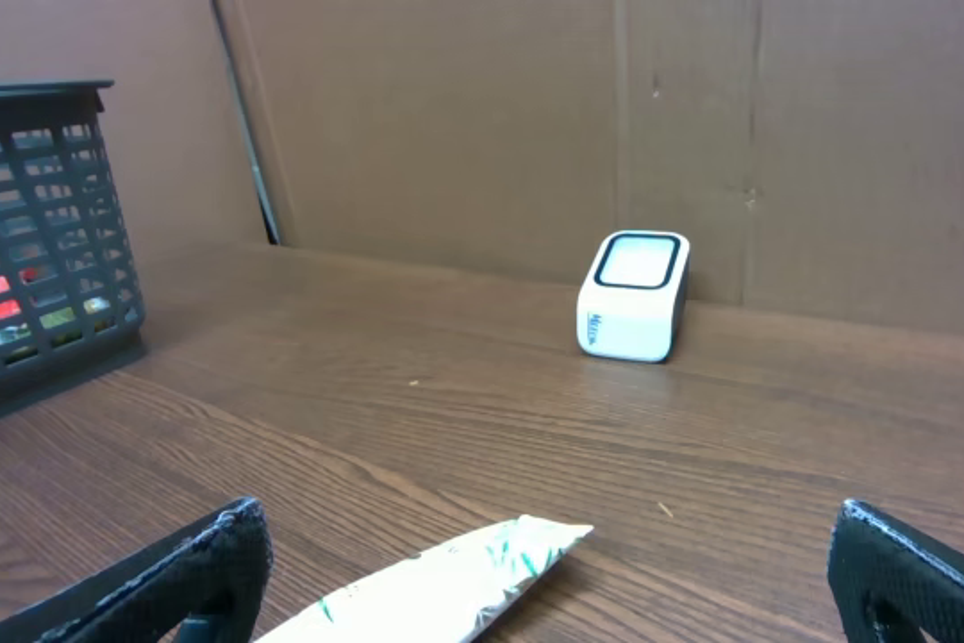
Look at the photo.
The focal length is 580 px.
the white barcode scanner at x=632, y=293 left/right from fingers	right: 75 millimetres
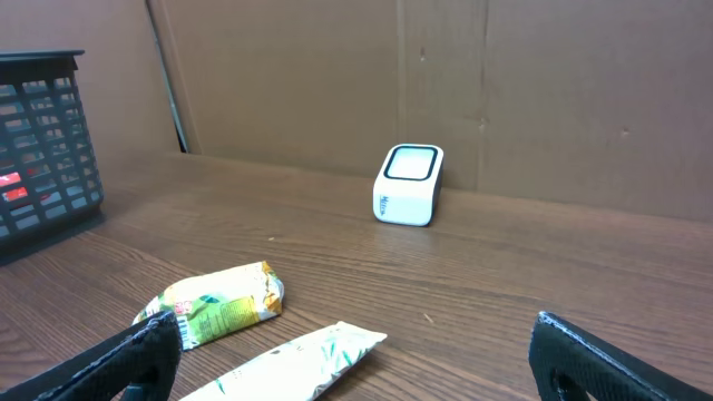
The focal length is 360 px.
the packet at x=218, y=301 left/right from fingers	left: 130 millimetres
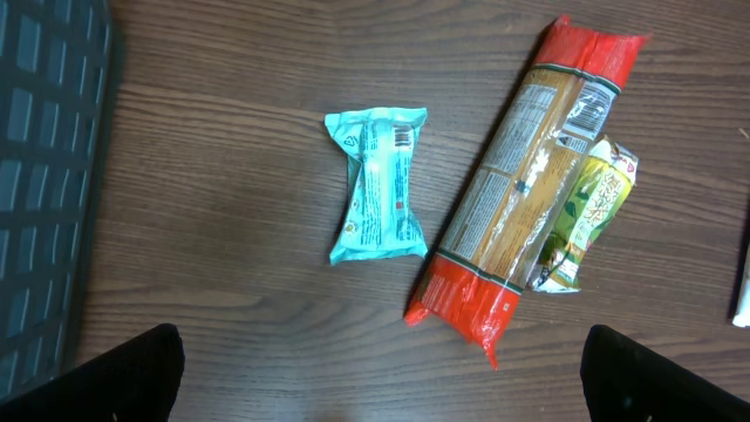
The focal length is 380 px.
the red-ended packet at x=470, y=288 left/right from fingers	right: 74 millimetres
